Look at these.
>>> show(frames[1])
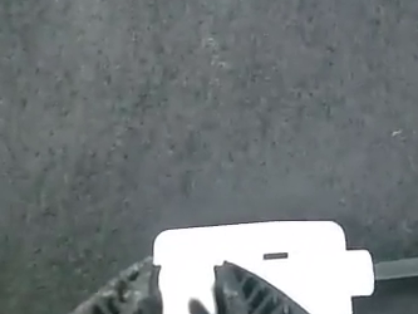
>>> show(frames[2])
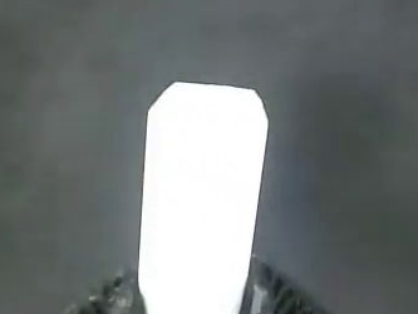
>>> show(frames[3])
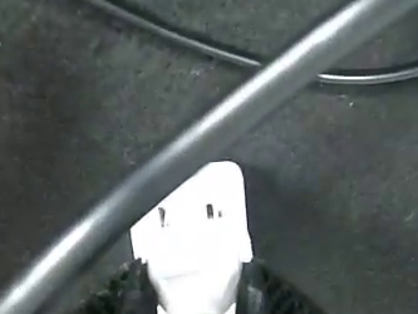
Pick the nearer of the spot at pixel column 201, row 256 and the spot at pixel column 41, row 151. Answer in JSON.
{"result": "spot at pixel column 201, row 256"}
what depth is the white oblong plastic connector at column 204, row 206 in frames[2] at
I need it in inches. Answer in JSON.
{"result_in": 4.5}
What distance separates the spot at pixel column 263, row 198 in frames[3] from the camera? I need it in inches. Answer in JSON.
{"result_in": 6.2}
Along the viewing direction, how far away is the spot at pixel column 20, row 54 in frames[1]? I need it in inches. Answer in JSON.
{"result_in": 6.8}
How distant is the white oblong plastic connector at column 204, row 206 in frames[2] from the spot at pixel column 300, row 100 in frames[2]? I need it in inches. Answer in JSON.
{"result_in": 2.7}
